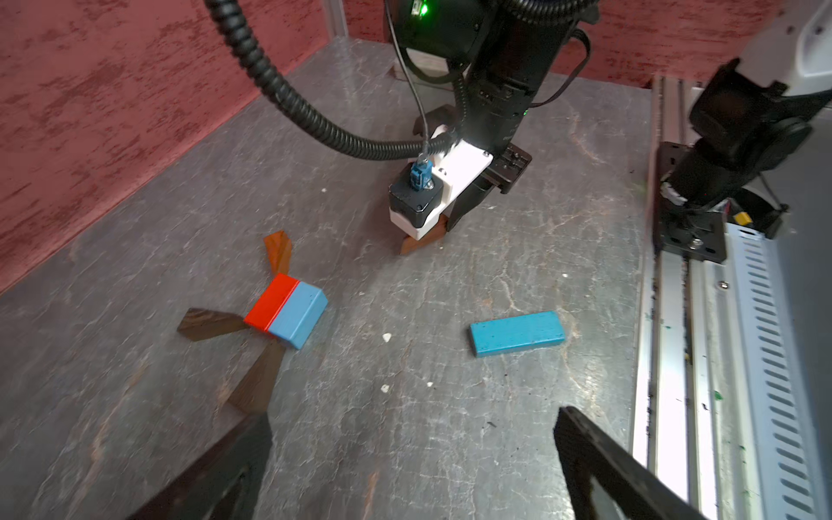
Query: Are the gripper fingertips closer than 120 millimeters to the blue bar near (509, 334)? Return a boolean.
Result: False
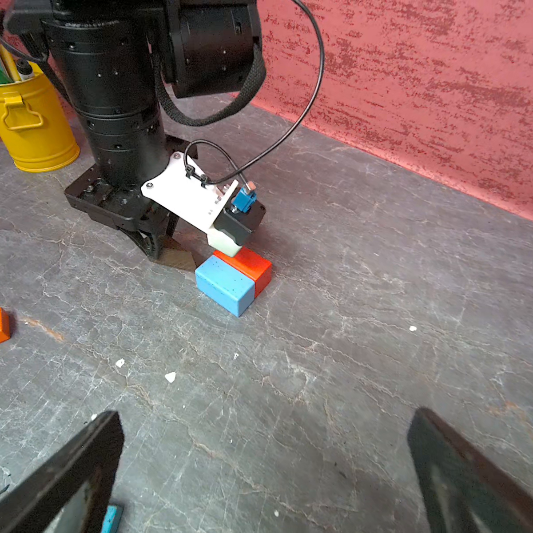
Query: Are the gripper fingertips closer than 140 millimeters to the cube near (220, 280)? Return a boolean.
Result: False
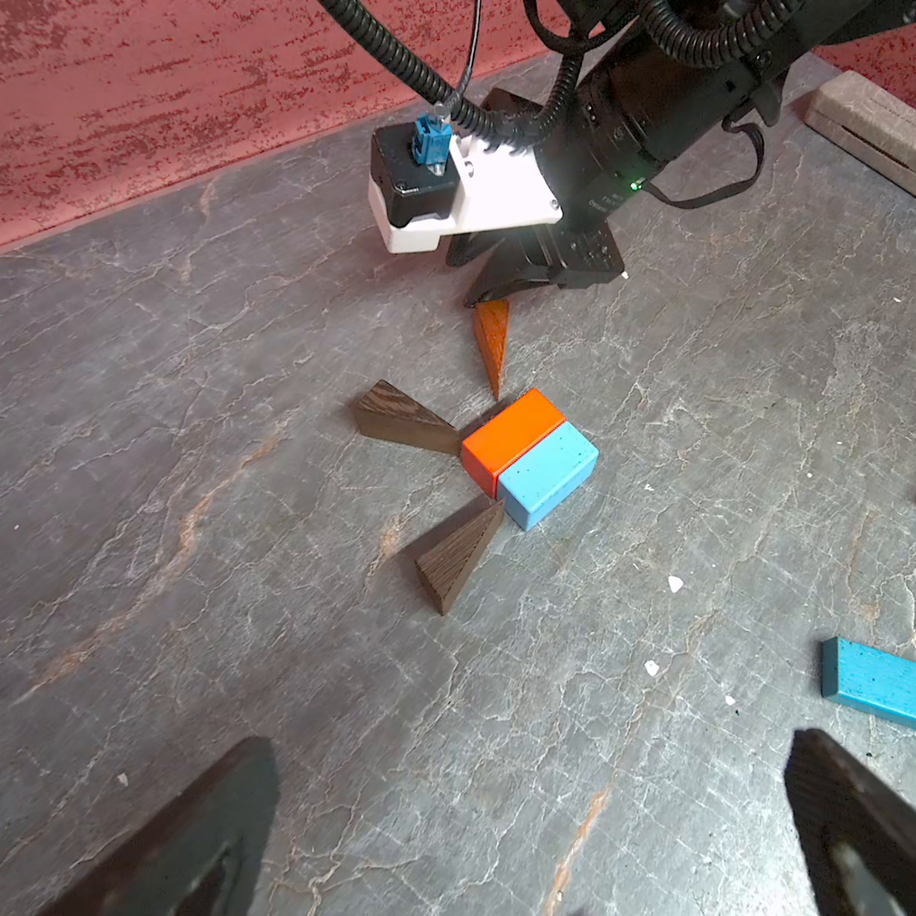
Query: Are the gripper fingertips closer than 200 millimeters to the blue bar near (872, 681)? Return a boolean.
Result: False
